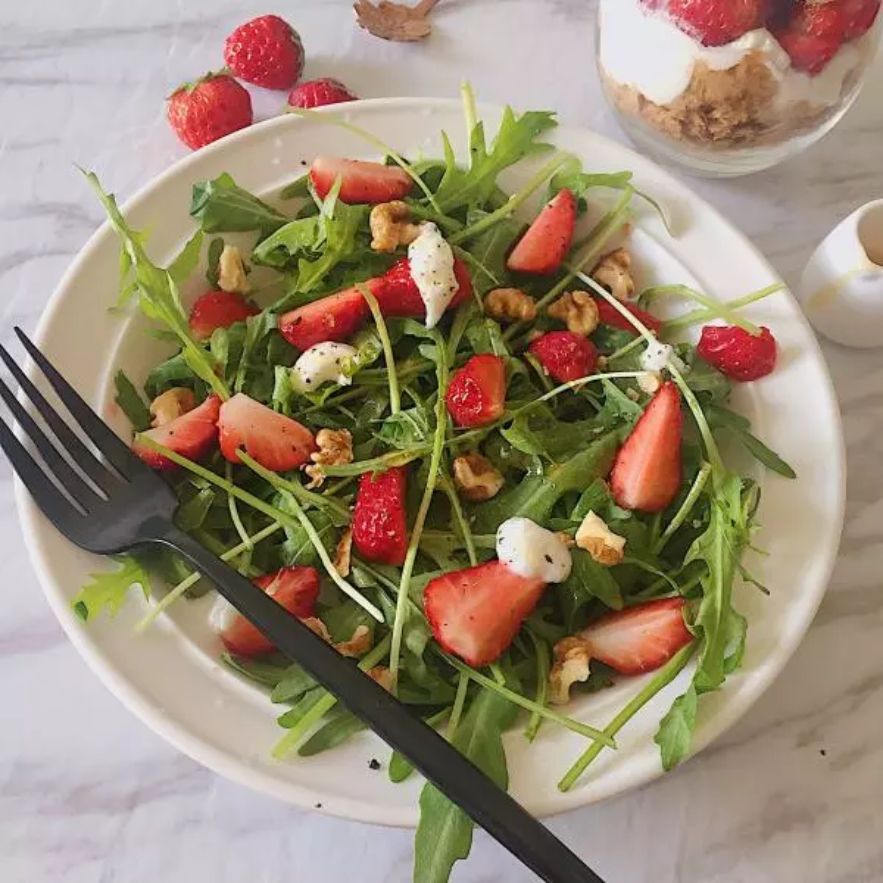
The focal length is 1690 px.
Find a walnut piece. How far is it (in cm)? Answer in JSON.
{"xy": [345, 645], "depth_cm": 51.2}
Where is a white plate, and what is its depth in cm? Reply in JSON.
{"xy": [189, 646], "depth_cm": 50.6}
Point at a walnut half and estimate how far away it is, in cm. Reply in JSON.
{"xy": [568, 668], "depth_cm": 50.4}
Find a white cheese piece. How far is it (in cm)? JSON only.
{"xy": [433, 271], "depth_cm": 53.7}
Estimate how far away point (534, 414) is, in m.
0.541
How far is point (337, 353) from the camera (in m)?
0.536
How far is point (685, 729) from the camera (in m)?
0.482
